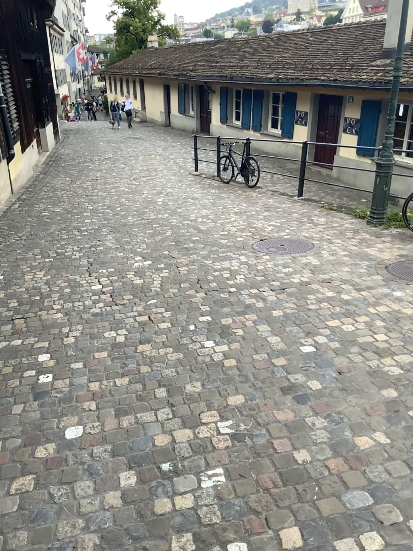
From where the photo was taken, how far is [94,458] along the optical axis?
2137 millimetres

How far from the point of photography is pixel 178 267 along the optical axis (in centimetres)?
481

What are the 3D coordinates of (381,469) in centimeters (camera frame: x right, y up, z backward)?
(75, -86, -196)

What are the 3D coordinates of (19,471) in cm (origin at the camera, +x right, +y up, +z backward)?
(-85, -92, -207)

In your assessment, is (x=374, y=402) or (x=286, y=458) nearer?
(x=286, y=458)

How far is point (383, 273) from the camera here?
172 inches

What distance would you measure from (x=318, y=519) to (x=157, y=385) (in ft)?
4.11

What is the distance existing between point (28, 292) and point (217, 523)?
3.12m

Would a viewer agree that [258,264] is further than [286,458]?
Yes

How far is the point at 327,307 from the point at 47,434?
7.58ft

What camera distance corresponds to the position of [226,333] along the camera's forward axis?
3.36 meters

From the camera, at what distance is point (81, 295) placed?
165 inches

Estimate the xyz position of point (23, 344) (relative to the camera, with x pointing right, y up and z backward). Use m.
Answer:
(-1.33, -0.55, -3.33)

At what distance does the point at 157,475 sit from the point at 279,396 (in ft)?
2.78

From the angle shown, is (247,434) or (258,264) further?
(258,264)

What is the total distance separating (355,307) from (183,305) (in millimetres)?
1409

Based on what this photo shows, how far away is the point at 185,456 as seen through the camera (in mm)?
2117

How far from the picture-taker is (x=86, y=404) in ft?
8.43

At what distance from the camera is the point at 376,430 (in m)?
2.20

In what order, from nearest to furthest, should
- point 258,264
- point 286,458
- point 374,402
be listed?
point 286,458
point 374,402
point 258,264

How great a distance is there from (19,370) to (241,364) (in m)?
1.44

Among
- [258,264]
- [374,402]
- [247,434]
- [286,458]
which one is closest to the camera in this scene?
[286,458]

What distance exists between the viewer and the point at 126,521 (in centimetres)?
179
